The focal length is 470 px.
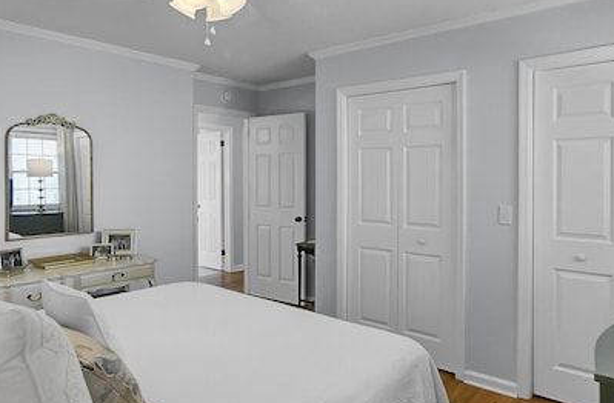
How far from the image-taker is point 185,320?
2.21 meters

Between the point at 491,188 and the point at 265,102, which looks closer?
the point at 491,188

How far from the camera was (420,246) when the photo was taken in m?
3.47

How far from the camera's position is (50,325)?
102cm

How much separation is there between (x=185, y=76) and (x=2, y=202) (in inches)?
73.8

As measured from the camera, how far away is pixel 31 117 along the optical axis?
10.7ft

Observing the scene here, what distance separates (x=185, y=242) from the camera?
4271 mm

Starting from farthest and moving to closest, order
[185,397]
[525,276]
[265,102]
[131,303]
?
[265,102] → [525,276] → [131,303] → [185,397]

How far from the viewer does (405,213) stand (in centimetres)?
352

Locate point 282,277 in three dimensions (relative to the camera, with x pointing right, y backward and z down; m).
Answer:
(-0.28, -5.16, 0.83)

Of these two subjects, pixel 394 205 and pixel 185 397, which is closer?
pixel 185 397

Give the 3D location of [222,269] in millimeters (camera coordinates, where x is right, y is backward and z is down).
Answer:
(-1167, -6413, 929)

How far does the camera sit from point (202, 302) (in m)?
2.52

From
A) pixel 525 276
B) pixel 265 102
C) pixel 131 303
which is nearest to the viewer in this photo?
pixel 131 303

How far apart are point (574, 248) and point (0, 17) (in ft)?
12.8

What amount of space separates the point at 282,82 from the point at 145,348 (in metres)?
3.87

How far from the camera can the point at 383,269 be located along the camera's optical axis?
12.0 feet

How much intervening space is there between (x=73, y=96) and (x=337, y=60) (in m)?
2.08

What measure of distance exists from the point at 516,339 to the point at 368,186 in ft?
4.73

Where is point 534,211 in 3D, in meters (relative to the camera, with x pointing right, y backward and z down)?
(1.40, -2.95, 0.06)

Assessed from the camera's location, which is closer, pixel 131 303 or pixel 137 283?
pixel 131 303

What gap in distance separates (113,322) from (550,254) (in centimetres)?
251

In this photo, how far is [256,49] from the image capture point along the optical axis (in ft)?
12.6
